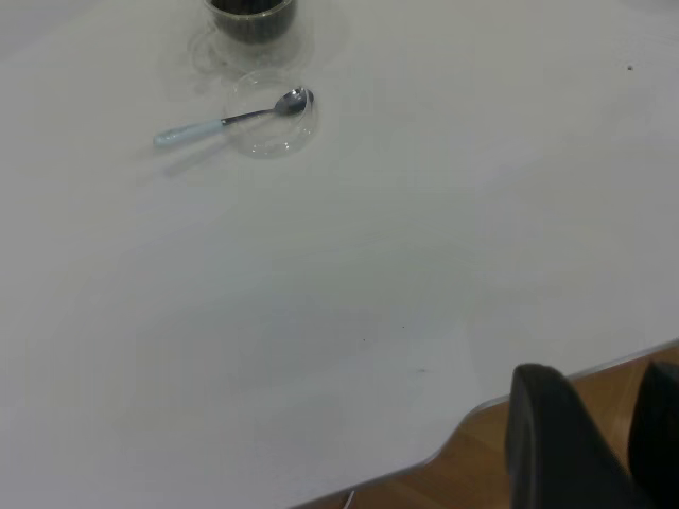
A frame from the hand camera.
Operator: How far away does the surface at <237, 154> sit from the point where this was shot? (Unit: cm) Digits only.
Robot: 57.6
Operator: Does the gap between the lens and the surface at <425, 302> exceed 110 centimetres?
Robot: No
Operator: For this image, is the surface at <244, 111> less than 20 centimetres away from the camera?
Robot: No
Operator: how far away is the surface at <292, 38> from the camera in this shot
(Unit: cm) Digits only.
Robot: 61.9
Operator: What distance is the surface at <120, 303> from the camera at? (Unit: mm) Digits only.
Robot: 520
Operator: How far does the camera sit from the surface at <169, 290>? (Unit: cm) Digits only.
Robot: 52.3
